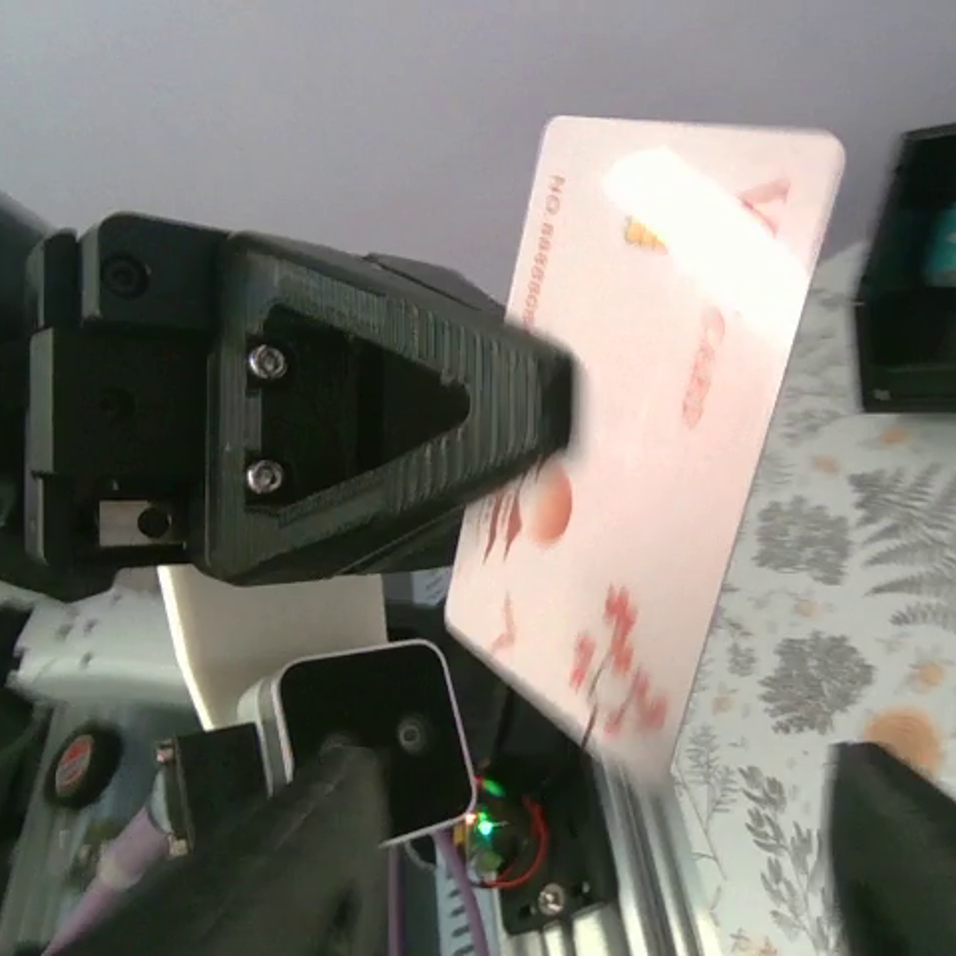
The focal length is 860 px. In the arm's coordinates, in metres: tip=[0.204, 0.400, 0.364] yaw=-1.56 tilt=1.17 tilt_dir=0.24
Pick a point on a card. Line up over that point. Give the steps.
Card: pixel (678, 210)
Spot straight below the gripper: right of the picture
Error right in the picture ≈ 0.023 m (as if seen from straight overhead; perspective puts the point's pixel left of the landing spot)
Error up in the picture ≈ 0.066 m
Picture right, in the arm's axes = (cos(yaw), sin(yaw)) = (cos(-1.56), sin(-1.56)) = (0.011, -1.000)
Picture up, in the arm's axes = (-sin(yaw), cos(yaw)) = (1.000, 0.011)
Move = error right × picture right + error up × picture up = 0.023 × (0.011, -1.000) + 0.066 × (1.000, 0.011) = (0.066, -0.022) m
New position = tip + move = (0.204, 0.400) + (0.066, -0.022) = (0.270, 0.378) m
Distance to move = √(0.066² + (-0.022)²) = 0.070 m
Already lined up (within 0.02 m)? 0.070 ≥ 0.02, so no
